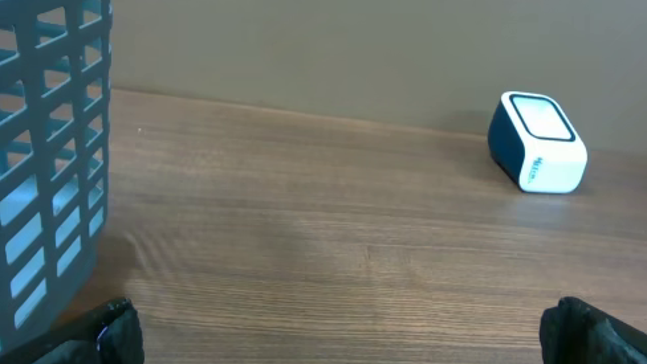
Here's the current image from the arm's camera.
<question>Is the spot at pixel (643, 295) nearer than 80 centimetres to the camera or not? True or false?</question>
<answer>True.</answer>
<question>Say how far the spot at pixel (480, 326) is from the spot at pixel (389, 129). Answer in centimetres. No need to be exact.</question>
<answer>~35 centimetres.</answer>
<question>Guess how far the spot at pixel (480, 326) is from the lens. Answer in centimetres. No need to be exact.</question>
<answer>~33 centimetres.</answer>
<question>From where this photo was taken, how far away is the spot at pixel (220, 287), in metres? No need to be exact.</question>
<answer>~0.33 metres.</answer>
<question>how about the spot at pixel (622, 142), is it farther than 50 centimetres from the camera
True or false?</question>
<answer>True.</answer>
